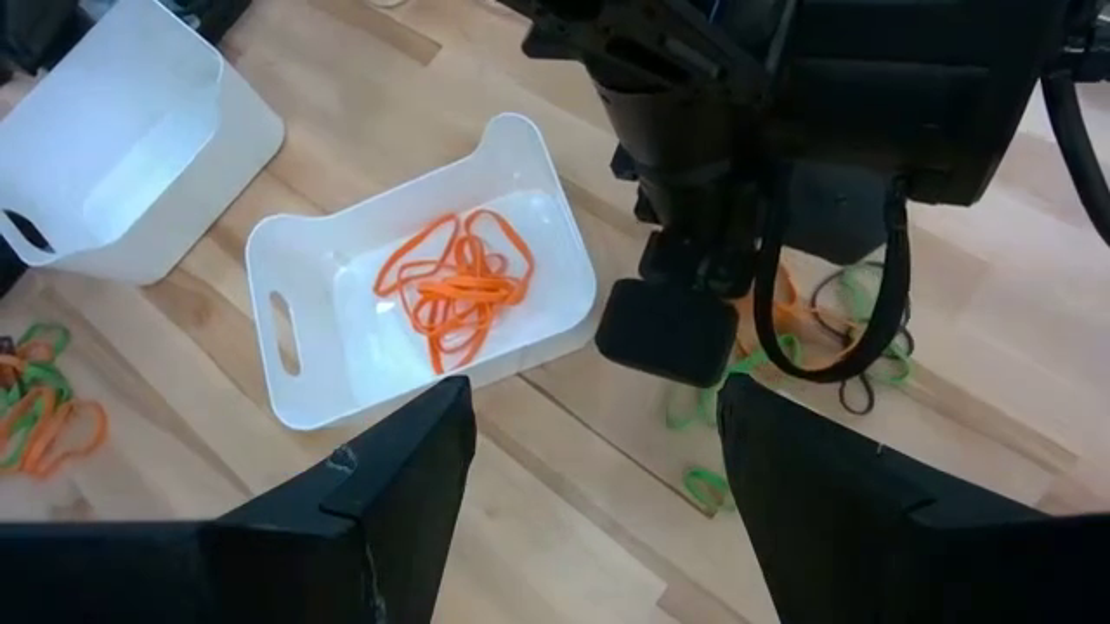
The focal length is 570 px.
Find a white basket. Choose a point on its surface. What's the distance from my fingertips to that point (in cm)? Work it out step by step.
Where the fingertips would meet: at (608, 407), depth ≈ 10.9 cm
White basket: at (141, 137), depth ≈ 49.2 cm
Ahead = object depth − fingertip depth = 49.2 − 10.9 = 38.3 cm
Right of the fingertips ≈ -37.2 cm
Down from the fingertips ≈ -17.0 cm
Straight-line distance = √(ahead² + right² + down²) = √(38.3² + (-37.2)² + (-17.0)²) = 56.0 cm
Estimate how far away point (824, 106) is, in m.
0.16
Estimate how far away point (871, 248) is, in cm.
24.5
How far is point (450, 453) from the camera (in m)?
0.09
